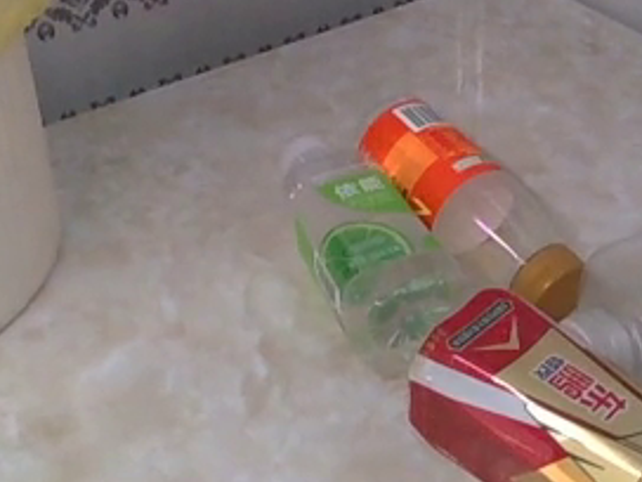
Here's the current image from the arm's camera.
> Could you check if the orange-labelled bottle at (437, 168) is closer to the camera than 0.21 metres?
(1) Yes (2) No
2
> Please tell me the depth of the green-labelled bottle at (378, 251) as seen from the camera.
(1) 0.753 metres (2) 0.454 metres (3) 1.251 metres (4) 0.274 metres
2
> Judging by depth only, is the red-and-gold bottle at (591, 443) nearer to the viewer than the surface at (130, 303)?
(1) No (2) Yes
2
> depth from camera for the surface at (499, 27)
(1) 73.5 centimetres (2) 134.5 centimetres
1
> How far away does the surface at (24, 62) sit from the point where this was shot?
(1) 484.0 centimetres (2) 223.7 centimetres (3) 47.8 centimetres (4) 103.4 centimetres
3
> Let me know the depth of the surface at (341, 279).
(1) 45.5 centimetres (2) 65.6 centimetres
1
